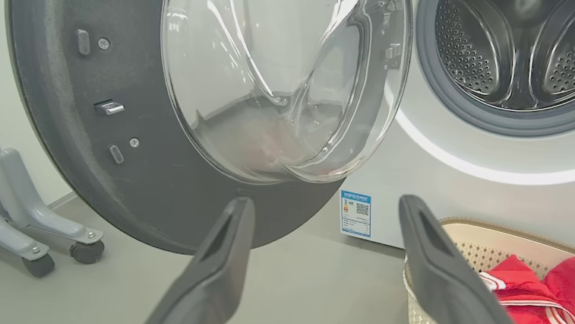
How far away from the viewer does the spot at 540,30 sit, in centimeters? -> 50.7
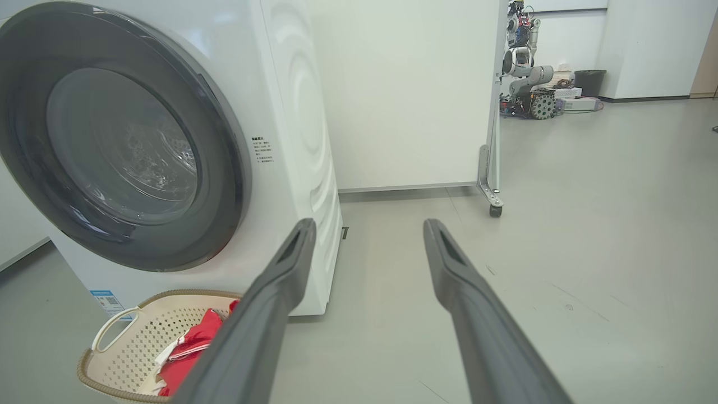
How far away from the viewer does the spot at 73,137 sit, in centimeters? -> 49.9
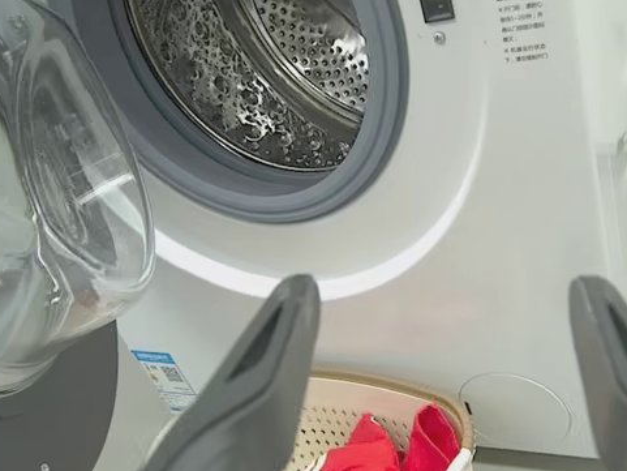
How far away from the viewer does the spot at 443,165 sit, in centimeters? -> 49.7
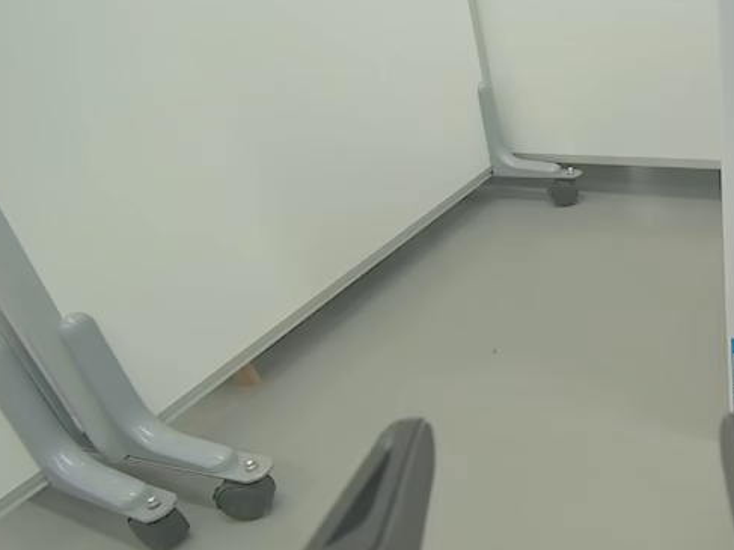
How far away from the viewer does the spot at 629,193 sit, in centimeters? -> 125.1
